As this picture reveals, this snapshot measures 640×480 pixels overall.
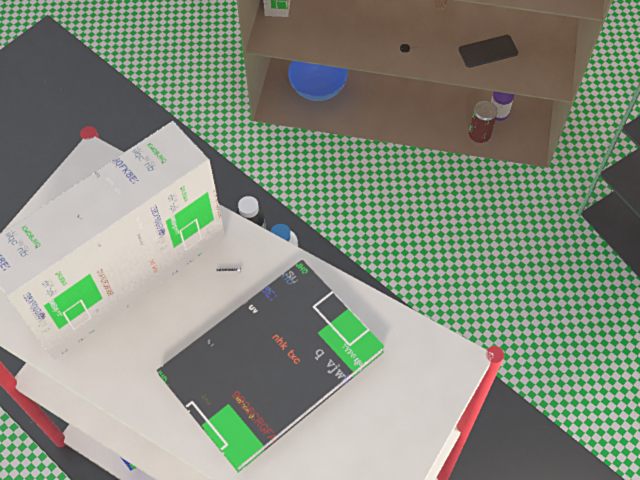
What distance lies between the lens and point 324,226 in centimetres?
261.7

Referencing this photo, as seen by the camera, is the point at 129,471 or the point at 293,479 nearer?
the point at 293,479

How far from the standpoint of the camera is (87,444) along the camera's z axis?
1358mm

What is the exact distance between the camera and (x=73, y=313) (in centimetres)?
87.5

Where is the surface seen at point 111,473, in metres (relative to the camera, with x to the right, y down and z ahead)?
(-0.297, 0.332, 1.345)

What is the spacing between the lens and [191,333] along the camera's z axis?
926 mm

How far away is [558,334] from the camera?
2461 mm

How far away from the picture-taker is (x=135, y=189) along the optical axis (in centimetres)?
82.9

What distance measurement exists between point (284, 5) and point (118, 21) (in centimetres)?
70.3

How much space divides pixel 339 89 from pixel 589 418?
1.144 meters

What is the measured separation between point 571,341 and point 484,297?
24.9cm

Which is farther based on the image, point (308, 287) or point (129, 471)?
point (129, 471)

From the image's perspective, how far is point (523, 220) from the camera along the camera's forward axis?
8.598 ft

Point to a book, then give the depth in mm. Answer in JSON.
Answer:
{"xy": [270, 364], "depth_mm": 894}

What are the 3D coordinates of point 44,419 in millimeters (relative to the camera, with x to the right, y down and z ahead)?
(-370, 241, 1268)

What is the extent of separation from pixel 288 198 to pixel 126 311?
173.5 cm

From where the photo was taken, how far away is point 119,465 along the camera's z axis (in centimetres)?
134.3

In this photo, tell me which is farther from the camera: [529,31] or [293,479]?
[529,31]
